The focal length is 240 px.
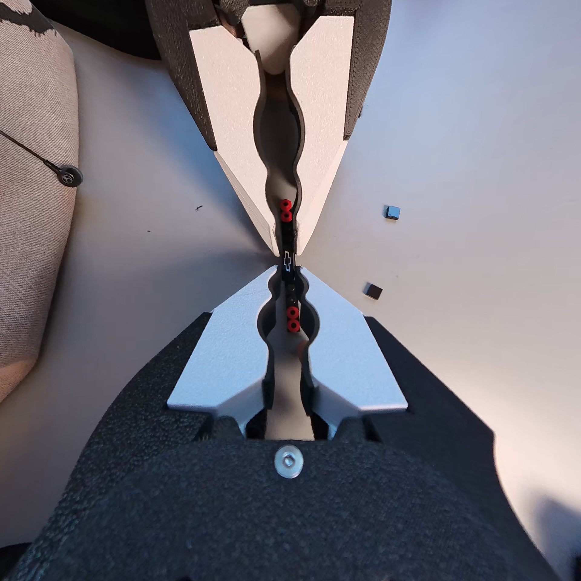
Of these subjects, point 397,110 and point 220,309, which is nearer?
point 220,309

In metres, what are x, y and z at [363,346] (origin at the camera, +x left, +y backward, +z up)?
(-0.024, -0.081, -0.019)

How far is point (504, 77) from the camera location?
180 mm

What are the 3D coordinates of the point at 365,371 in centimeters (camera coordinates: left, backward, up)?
(-2.2, -7.3, -2.4)

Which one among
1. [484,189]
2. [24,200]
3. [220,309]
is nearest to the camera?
[220,309]

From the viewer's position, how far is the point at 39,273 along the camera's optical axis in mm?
153

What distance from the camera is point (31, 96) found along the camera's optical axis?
0.504 ft

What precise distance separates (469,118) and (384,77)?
70 mm

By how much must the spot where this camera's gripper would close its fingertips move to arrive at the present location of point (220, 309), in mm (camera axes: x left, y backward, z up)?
(28, 55, -22)

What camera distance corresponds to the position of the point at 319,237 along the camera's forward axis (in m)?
0.167

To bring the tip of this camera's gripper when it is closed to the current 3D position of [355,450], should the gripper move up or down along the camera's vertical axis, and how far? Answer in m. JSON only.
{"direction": "down", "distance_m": 0.048}

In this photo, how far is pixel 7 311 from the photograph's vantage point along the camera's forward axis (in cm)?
14.0

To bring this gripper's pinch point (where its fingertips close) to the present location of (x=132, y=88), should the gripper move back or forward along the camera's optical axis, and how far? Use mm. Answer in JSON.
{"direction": "forward", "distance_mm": 34}

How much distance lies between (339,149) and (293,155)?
7.0cm

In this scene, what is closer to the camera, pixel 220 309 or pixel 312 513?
pixel 312 513

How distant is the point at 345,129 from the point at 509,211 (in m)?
0.137

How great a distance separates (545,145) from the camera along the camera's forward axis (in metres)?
0.172

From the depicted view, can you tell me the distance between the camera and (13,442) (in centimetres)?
15.2

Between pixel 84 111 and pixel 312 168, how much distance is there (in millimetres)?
194

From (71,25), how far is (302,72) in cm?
23.1

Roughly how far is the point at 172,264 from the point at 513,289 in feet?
0.744

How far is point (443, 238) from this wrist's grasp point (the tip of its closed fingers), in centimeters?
10.6

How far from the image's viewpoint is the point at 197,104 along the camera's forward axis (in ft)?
0.348

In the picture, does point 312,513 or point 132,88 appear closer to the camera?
point 312,513

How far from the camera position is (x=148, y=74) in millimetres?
188

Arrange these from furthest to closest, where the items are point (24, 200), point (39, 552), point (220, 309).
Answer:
point (24, 200), point (220, 309), point (39, 552)

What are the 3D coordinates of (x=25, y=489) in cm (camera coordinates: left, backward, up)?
(16.1, -14.8, -12.1)
